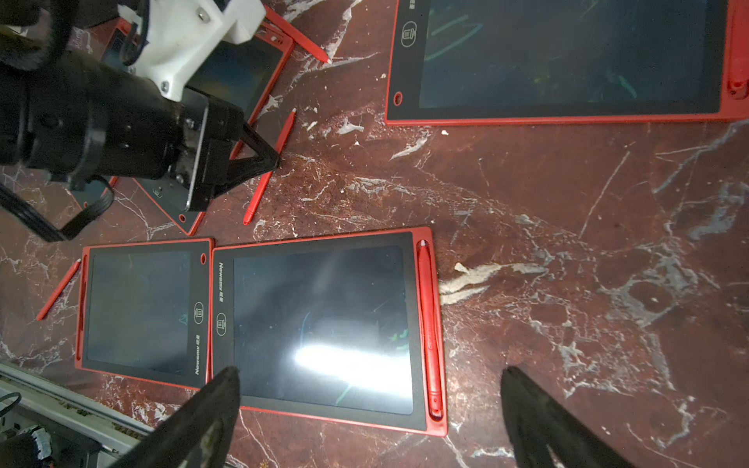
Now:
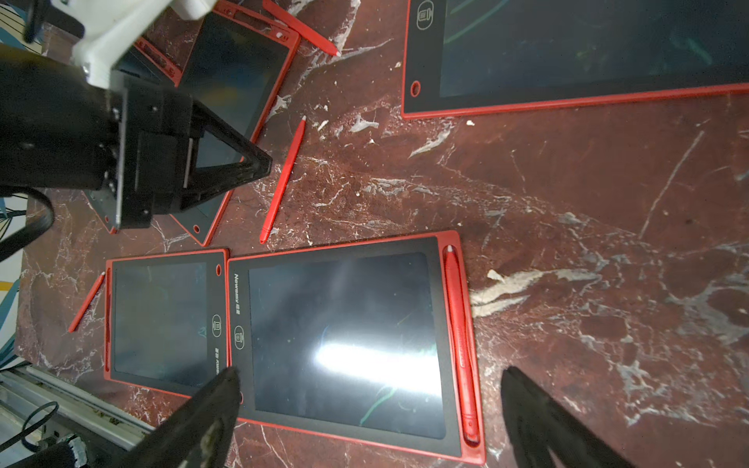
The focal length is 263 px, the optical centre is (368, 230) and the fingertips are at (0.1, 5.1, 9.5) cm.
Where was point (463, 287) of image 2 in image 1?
[433, 278]
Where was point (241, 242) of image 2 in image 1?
[227, 232]
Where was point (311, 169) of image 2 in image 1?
[299, 166]
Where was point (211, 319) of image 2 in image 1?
[193, 306]
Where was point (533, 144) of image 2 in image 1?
[496, 154]
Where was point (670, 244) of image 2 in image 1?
[602, 244]
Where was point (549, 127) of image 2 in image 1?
[510, 141]
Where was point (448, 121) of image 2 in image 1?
[425, 129]
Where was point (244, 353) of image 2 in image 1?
[226, 339]
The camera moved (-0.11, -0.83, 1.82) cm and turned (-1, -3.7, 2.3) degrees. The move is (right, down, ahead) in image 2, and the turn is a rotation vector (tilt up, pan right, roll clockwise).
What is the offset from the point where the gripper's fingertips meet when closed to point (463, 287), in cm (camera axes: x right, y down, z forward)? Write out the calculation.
Same point in image 1: (433, 278)
Lens distortion: small
Corrected for the turn = (433, 278) rotated by (1, 3.7, -2.3) degrees = (453, 271)
Parallax in y = 271 - 287 = -16 px
Pixels from centre = 271 - 230 = 41 px
Depth = (focal length * move down - pixels from centre * move ahead) / parallax = (263 * (-0.83) - 41 * 1.82) / (-16) = (-218.29 - 74.62) / (-16) = -292.91 / (-16) = 18.3 cm
Right of the camera ~ 6.7 cm
Down from the camera ~ 3.7 cm
Offset = (right, down, depth) - fingertips = (6.7, 3.7, 18.3) - (0.1, 5.1, 9.5) = (6.6, -1.4, 8.8) cm
Between the fingers? no
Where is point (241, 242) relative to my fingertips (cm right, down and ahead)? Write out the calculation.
Same point in image 1: (227, 232)
Lens distortion: small
Corrected for the turn = (227, 232) rotated by (1, 3.7, -2.3) degrees = (248, 233)
Parallax in y = 233 - 242 = -9 px, too small to triangulate
Estimated depth ~ 26.5 cm
Right of the camera = (x - centre x) * depth / focal length = (241 - 368) * 26.5 / 263 = -12.8 cm
Down from the camera = (y - centre y) * depth / focal length = (242 - 230) * 26.5 / 263 = 1.2 cm
Offset = (right, down, depth) - fingertips = (-12.8, 1.2, 26.5) - (0.1, 5.1, 9.5) = (-12.9, -3.9, 17.0) cm
Between the fingers? no
